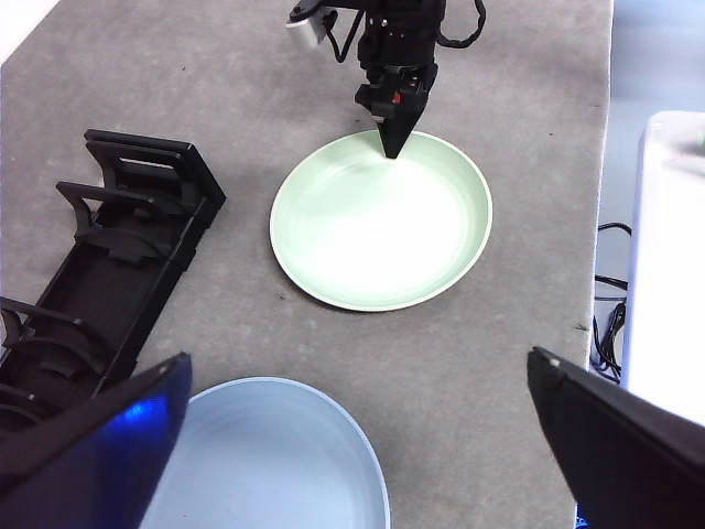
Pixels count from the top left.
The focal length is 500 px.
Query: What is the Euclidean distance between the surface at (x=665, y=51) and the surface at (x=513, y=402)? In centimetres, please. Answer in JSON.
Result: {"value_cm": 164.6}
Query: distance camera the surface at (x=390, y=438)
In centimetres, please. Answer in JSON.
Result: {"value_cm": 37.0}
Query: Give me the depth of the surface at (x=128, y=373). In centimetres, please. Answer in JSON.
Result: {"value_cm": 42.4}
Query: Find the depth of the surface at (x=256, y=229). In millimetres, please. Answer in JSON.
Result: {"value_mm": 488}
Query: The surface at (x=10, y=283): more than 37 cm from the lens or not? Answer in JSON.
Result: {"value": true}
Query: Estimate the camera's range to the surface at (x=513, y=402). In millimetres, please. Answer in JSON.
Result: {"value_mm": 370}
